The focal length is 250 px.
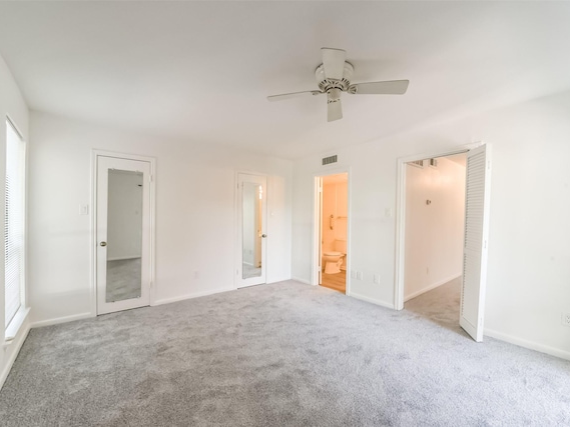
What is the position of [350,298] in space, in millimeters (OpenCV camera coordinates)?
(1028, 1354, 4040)

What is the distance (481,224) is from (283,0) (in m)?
2.72

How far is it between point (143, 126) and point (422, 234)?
4.44 meters

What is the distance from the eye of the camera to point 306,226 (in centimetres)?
496

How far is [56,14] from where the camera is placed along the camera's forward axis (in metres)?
1.43

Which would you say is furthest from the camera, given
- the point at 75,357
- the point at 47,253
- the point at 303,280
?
the point at 303,280

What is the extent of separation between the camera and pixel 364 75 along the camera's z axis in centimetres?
206

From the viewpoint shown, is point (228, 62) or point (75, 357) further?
point (75, 357)

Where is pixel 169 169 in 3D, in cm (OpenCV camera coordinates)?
(-172, -66, 373)

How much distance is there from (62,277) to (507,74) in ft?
16.1

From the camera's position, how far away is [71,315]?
3003 mm

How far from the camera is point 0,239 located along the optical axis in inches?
72.2

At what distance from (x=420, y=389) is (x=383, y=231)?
2163mm

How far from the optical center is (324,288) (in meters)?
4.57

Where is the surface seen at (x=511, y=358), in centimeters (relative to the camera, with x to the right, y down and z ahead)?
(208, 134, 237)

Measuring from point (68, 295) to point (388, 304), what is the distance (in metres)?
4.15

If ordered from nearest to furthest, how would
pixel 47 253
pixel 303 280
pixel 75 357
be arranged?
pixel 75 357 → pixel 47 253 → pixel 303 280

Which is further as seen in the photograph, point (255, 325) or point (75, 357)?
point (255, 325)

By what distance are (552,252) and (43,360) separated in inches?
187

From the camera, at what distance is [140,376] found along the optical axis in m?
2.00

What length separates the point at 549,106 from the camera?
2486 mm

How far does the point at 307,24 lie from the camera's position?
4.95ft

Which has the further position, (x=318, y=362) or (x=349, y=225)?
(x=349, y=225)
